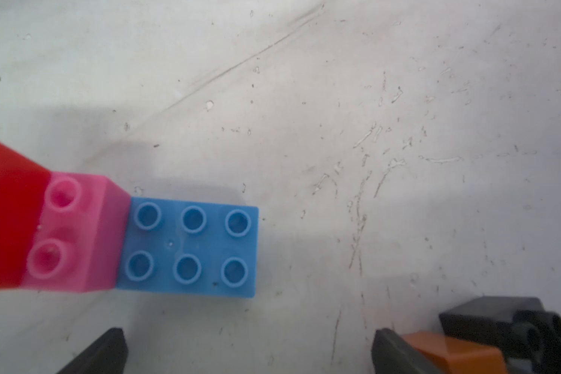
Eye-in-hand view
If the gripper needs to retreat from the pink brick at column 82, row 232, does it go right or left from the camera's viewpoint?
right
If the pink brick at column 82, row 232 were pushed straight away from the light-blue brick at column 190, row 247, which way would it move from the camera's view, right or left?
left
